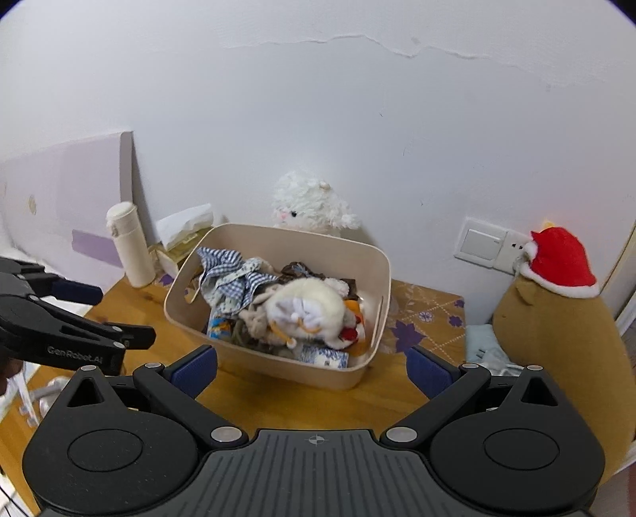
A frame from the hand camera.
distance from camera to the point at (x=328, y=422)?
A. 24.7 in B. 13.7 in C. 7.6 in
B. 13.7 in
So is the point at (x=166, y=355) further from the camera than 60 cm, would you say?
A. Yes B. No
B. No
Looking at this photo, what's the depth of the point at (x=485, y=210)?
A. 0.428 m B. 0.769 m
A. 0.428 m
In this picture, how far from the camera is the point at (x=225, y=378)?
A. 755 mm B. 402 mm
B. 402 mm
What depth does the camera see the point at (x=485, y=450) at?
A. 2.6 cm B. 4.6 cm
B. 4.6 cm
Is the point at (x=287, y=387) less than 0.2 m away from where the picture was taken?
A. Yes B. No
B. No
